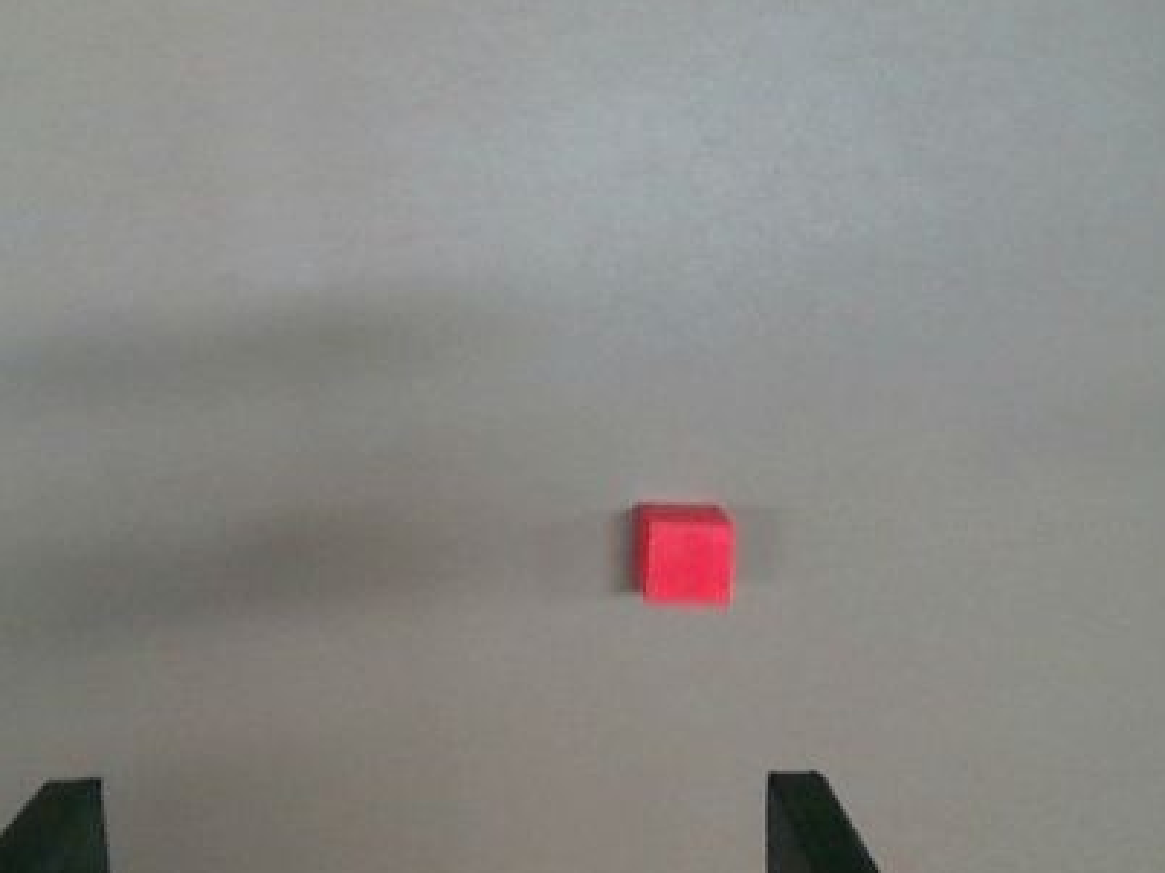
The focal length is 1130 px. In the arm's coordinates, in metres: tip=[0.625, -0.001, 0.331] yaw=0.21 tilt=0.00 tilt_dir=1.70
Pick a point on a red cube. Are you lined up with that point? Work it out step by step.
Red cube: pixel (688, 540)
Spot straight below the gripper: (479, 443)
Error right in the image ≈ 0.086 m
Error up in the image ≈ -0.039 m
Image right, in the arm's axes = (cos(yaw), sin(yaw)) = (cos(0.21), sin(0.21)) = (0.978, 0.208)
Image up, in the arm's axes = (-sin(yaw), cos(yaw)) = (-0.208, 0.978)
Move = error right · image right + error up · image up = 0.086 · (0.978, 0.208) + (-0.039) · (-0.208, 0.978) = (0.092, -0.020) m
Goal = tip + move = (0.625, -0.001) + (0.092, -0.020) = (0.717, -0.021) m
Distance to move = √(0.092² + (-0.020)²) = 0.094 m
Lined up (within 0.02 m)? 0.094 ≥ 0.02, so no
